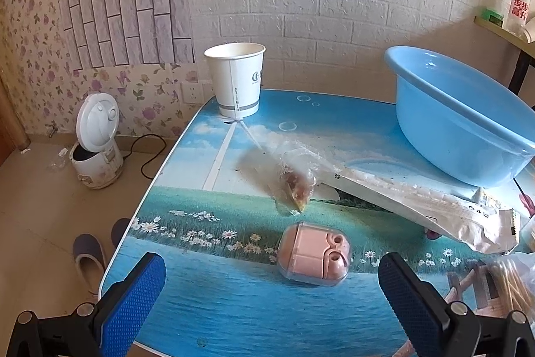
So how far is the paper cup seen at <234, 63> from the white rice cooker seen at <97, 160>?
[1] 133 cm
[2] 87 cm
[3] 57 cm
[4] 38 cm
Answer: [2] 87 cm
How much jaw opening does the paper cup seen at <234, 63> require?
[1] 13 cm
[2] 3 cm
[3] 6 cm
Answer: [3] 6 cm
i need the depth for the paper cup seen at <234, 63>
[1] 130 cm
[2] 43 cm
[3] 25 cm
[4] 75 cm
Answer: [3] 25 cm
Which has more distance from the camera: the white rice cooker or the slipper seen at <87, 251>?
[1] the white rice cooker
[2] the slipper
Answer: [1] the white rice cooker
